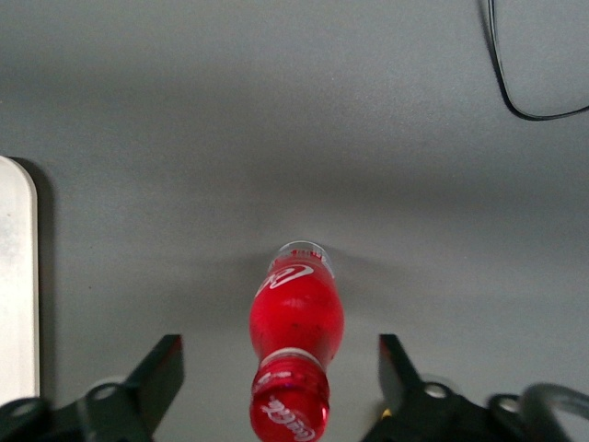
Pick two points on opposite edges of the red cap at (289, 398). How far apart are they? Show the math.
Real span ≈ 2.6 cm
Edge pixels: (252, 398), (328, 398)
Span in the image = 328 − 252 = 76 px
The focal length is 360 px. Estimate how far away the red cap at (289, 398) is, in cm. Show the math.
Depth = focal length × real span ÷ span in the image = 360 × 2.6 ÷ 76 = 12.3 cm
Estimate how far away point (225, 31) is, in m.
0.279
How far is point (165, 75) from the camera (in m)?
0.284
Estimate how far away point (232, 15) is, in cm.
27.8
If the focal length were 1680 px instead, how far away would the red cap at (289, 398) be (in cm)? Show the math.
Depth = focal length × real span ÷ span in the image = 1680 × 2.6 ÷ 76 = 57.5 cm
